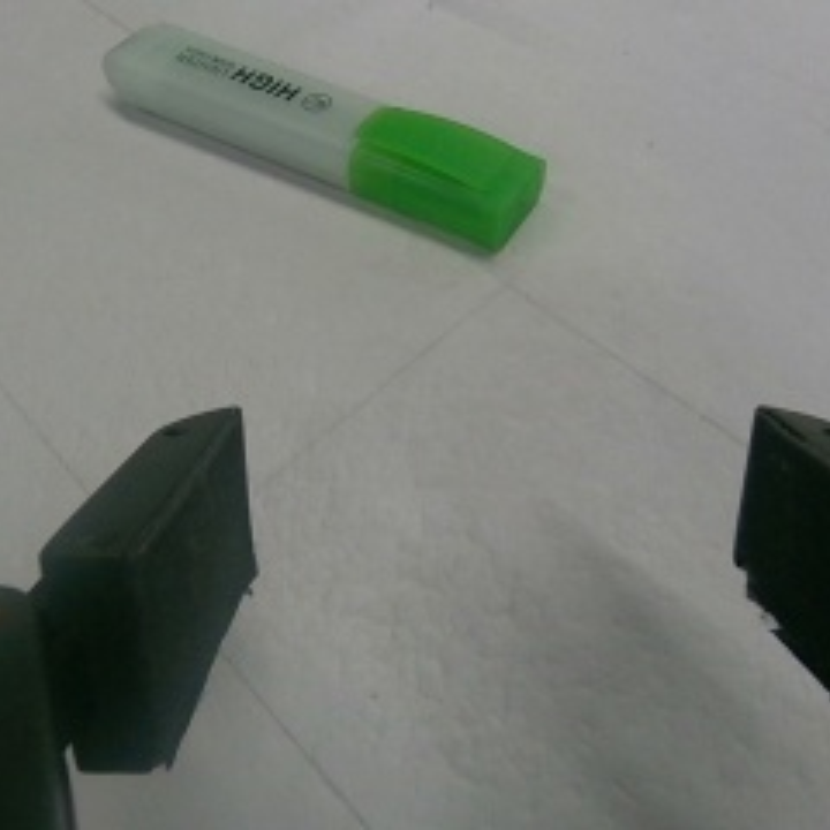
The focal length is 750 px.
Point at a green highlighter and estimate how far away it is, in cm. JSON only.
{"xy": [416, 164], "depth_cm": 16.8}
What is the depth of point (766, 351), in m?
0.156
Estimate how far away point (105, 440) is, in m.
0.148
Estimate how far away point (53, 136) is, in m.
0.200
